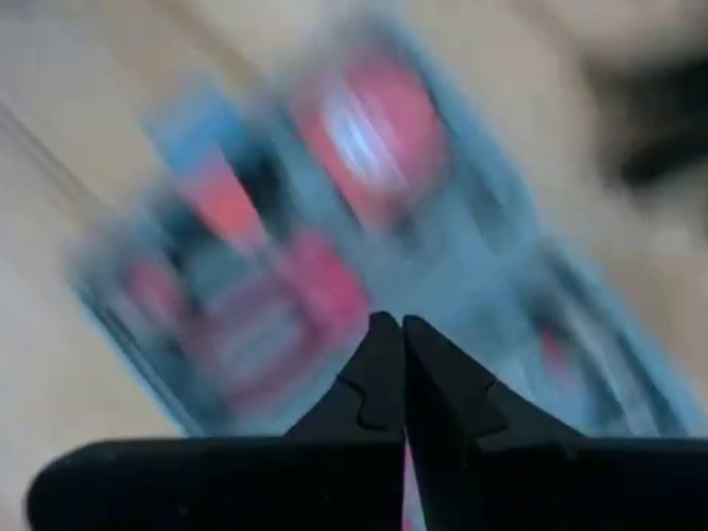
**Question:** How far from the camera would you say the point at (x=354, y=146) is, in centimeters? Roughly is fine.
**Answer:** 24 centimeters.

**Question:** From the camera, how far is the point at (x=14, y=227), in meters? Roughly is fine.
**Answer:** 0.27 meters.

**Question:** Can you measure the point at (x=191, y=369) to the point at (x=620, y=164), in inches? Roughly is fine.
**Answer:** 10 inches.

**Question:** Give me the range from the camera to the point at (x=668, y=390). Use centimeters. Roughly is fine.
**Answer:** 23 centimeters.

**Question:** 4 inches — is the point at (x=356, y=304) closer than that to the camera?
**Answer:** No.

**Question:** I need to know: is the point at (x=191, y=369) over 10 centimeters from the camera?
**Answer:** Yes.

